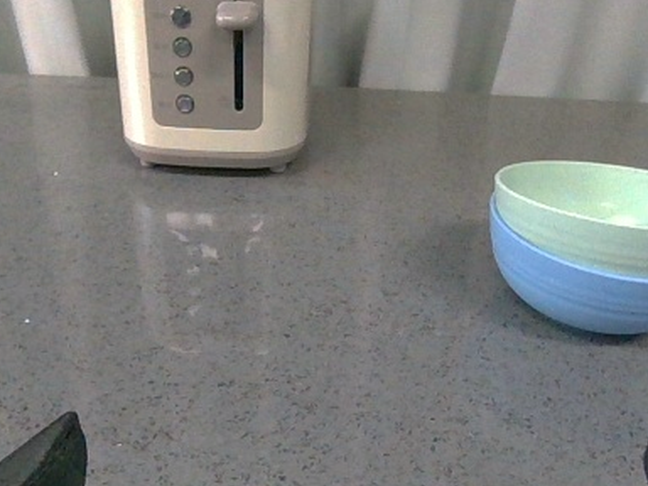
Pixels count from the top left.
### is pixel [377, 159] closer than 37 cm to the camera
No

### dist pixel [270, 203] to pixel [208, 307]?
146 mm

